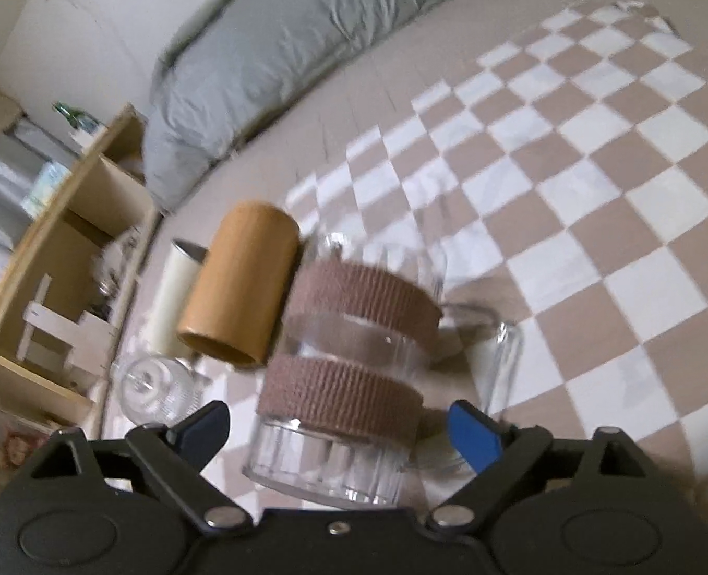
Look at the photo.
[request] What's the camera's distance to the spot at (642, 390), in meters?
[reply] 0.125
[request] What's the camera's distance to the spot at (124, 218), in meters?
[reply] 1.081
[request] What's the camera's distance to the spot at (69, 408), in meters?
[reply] 0.594
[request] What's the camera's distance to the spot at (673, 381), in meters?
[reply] 0.116
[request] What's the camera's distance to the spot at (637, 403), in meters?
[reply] 0.123
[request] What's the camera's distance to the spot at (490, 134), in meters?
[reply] 0.254
